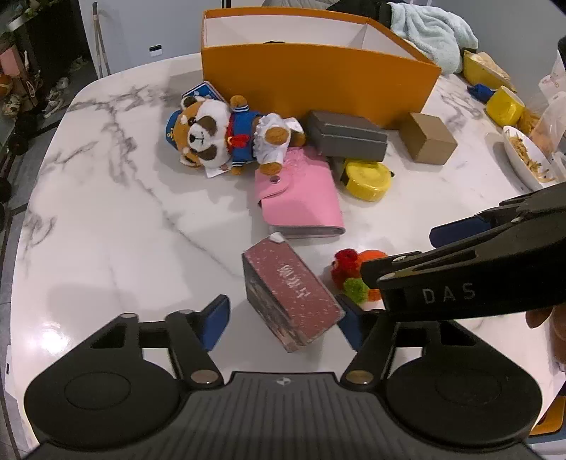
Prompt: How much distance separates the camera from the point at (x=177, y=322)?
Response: 9.0 centimetres

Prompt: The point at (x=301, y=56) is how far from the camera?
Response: 20.5 centimetres

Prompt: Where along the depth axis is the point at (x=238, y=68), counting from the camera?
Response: 21.2 centimetres

